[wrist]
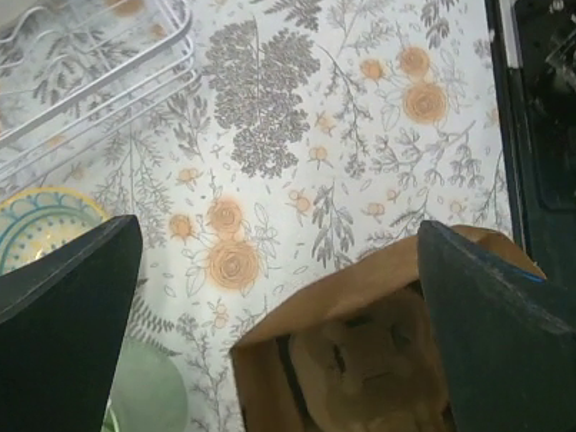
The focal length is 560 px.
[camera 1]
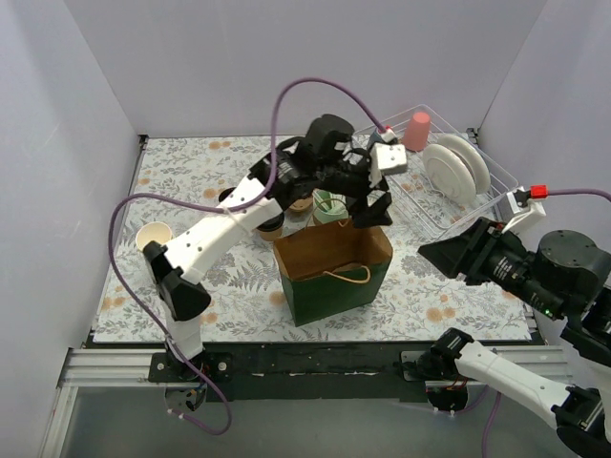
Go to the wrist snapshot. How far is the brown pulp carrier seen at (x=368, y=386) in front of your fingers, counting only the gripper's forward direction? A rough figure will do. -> 54 mm.
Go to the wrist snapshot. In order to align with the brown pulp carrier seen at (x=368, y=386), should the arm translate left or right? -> Right.
